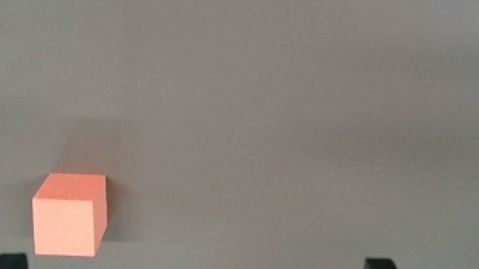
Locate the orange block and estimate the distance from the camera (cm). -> (69, 215), 56.0 centimeters
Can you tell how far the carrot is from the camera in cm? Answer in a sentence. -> I can't answer that: there isn't a carrot in the photo.
